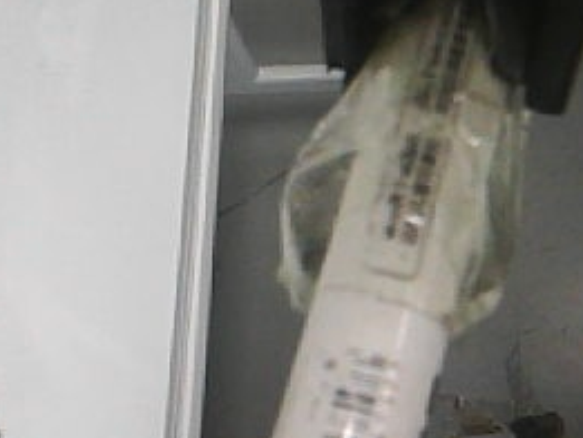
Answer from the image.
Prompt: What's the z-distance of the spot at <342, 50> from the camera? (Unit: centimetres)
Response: 13.9

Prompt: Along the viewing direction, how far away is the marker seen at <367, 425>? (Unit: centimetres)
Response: 10.3

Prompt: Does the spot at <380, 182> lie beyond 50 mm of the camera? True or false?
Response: True.

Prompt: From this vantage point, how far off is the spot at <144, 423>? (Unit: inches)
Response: 17.3

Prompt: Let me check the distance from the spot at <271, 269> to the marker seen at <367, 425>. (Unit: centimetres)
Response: 113.3

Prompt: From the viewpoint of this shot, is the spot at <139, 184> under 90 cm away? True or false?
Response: True.

